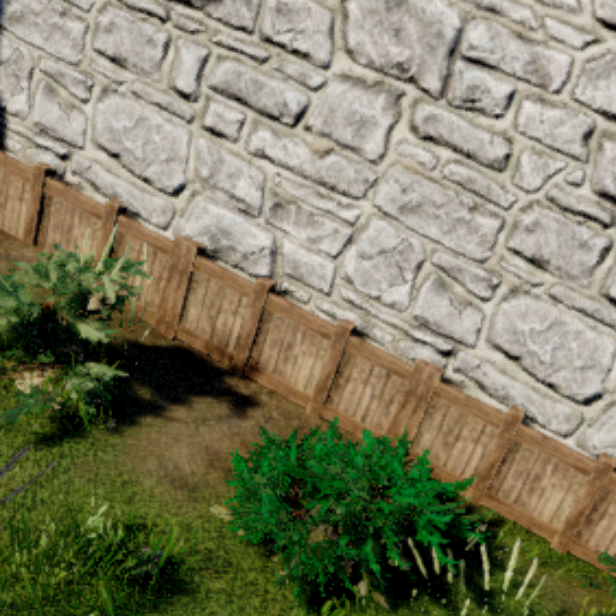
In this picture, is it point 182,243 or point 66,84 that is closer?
point 182,243

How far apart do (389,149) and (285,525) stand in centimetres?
374

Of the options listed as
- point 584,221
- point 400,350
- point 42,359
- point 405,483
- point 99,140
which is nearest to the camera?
point 405,483

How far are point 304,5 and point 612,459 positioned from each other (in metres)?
5.31

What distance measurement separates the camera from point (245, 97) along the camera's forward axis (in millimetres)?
7711

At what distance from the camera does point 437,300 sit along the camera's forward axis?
23.1 ft

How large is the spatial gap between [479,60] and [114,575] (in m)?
5.18

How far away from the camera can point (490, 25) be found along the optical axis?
20.8 ft

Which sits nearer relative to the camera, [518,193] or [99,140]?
[518,193]

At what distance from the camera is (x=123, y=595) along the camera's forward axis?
16.0 ft

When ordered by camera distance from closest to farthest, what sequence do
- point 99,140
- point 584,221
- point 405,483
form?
point 405,483, point 584,221, point 99,140

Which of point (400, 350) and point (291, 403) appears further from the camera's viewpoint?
point (291, 403)

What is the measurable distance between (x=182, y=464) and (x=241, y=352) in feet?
6.27

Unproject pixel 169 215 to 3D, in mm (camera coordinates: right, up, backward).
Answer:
(-1446, 985, -8461)

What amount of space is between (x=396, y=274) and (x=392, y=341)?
2.37 ft

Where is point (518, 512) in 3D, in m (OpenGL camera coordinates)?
(2.17, -2.12, -6.79)

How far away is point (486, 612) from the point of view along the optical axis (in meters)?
5.53

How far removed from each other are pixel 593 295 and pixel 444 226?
5.28 ft

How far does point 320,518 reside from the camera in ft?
16.7

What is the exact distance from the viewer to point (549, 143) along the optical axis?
20.5 feet

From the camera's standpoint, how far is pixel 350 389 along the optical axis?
24.7 ft

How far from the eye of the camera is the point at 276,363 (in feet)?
26.0

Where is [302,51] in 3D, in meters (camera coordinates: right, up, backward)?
(0.02, 2.48, -7.31)
